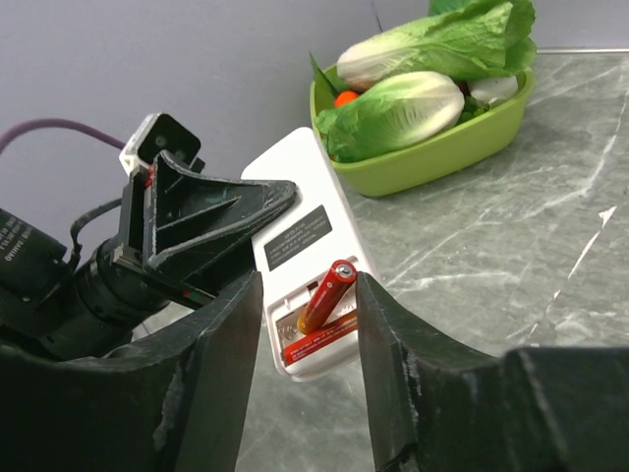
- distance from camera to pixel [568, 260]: 363 millimetres.
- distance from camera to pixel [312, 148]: 206 millimetres.
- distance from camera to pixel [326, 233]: 172 millimetres.
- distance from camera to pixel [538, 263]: 374 millimetres.
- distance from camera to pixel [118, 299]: 237 millimetres.
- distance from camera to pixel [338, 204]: 177 millimetres.
